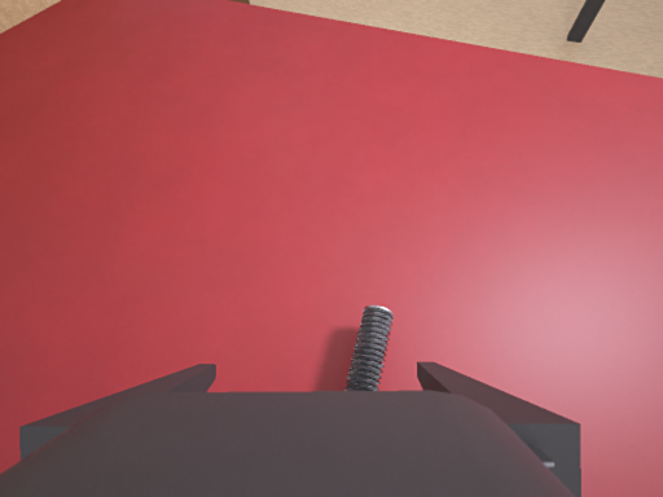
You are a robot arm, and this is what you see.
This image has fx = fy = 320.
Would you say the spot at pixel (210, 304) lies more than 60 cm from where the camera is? No
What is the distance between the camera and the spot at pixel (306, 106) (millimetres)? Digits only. 351
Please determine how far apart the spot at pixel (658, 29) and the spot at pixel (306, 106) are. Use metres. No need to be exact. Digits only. 2.74
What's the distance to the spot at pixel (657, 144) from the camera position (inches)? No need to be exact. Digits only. 12
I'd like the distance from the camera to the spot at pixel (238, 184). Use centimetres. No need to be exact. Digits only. 30
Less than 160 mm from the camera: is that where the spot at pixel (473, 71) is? No
